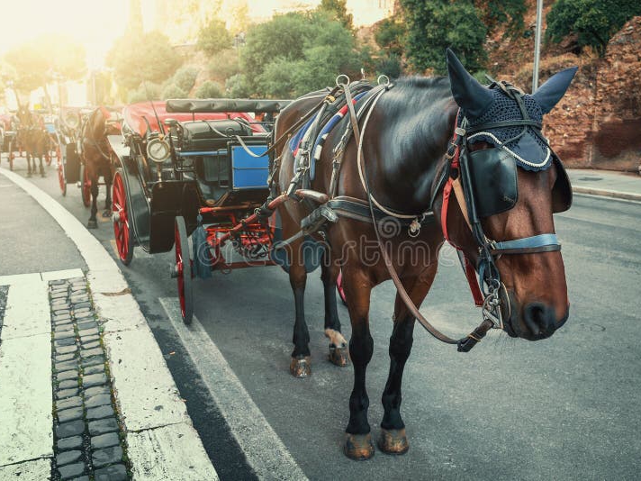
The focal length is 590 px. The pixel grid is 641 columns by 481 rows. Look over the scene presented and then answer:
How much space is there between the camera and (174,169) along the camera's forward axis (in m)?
5.86

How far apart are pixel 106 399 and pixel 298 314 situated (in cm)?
151

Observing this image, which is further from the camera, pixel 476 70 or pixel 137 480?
pixel 476 70

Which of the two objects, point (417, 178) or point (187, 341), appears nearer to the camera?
point (417, 178)

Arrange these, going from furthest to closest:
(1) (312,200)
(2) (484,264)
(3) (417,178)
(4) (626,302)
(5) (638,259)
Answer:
(5) (638,259) > (4) (626,302) > (1) (312,200) > (3) (417,178) > (2) (484,264)

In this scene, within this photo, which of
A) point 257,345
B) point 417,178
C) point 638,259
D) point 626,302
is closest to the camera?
point 417,178

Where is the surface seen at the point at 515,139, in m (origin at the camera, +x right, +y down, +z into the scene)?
(0.75, -0.39, 2.25)

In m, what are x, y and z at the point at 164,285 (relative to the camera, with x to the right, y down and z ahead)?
(-1.73, 0.49, 6.57)

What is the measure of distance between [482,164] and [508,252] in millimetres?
357

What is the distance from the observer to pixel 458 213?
252 centimetres

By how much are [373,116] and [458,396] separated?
203 cm

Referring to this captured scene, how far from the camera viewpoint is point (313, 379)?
4.34 meters

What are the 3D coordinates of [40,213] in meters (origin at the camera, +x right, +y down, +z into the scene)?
(-4.97, -0.47, 10.58)

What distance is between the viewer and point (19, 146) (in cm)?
1741

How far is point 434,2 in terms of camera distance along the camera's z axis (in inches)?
975

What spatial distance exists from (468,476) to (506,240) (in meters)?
1.53

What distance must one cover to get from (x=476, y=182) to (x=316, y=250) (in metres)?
2.81

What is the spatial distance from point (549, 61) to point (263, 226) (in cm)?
1893

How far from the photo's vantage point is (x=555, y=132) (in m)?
20.3

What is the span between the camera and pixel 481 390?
13.4ft

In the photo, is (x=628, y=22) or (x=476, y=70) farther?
(x=476, y=70)

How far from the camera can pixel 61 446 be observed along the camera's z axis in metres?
3.37

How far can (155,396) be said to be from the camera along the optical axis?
3.94m
